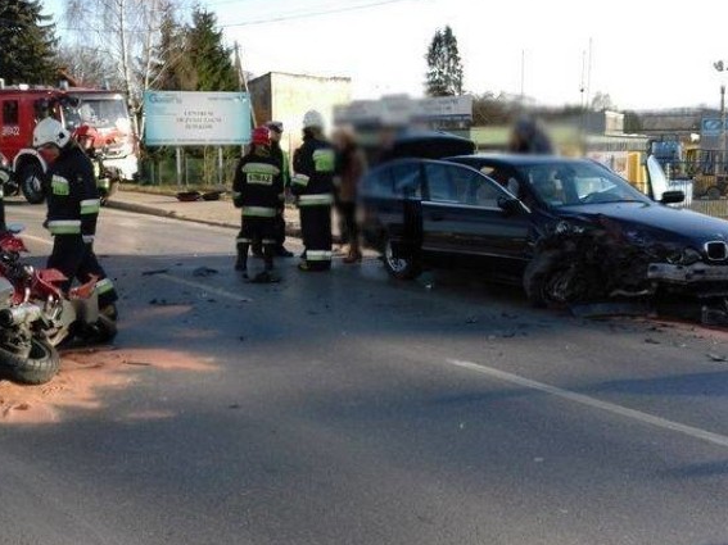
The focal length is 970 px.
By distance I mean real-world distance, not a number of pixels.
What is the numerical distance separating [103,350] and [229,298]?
2.77 m

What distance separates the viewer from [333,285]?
38.5ft

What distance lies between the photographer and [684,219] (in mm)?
9645

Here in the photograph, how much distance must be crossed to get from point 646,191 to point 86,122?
1787 cm

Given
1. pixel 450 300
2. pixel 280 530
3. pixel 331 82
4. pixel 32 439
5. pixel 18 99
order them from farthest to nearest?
pixel 18 99 → pixel 450 300 → pixel 32 439 → pixel 280 530 → pixel 331 82

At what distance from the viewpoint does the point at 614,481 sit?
5245mm

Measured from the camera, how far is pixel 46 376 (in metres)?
6.85

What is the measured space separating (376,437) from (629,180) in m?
2.54

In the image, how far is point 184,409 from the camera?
6564 mm

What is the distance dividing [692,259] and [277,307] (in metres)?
4.13

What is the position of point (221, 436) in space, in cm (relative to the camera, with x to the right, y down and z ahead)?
(-88, 102, 597)

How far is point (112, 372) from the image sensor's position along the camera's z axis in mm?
7555

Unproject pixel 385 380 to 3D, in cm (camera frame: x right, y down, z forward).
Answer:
(16, 81, 735)

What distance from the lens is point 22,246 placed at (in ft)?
24.9

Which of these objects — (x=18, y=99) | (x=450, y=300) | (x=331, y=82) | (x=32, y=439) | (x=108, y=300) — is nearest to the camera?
(x=331, y=82)

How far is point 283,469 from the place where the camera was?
537cm

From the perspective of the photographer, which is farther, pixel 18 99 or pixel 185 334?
pixel 18 99

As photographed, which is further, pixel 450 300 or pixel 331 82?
pixel 450 300

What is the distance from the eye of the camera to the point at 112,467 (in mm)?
5390

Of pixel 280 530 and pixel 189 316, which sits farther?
pixel 189 316

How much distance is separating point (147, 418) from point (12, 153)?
2040 cm

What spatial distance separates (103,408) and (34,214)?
1603 centimetres

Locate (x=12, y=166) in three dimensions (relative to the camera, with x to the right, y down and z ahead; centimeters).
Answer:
(-905, -275, 2453)
